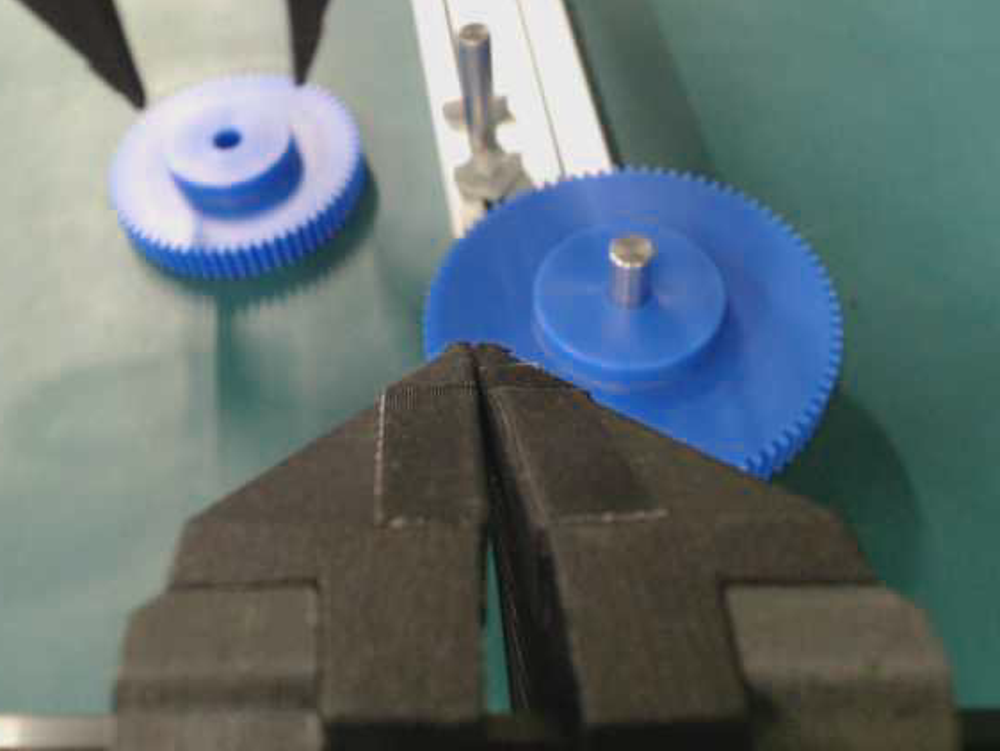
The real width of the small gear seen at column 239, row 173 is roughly 0.098 m.
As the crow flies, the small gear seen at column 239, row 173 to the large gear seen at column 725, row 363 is 0.205 m.
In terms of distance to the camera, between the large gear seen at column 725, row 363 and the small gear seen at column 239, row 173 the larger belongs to the small gear.
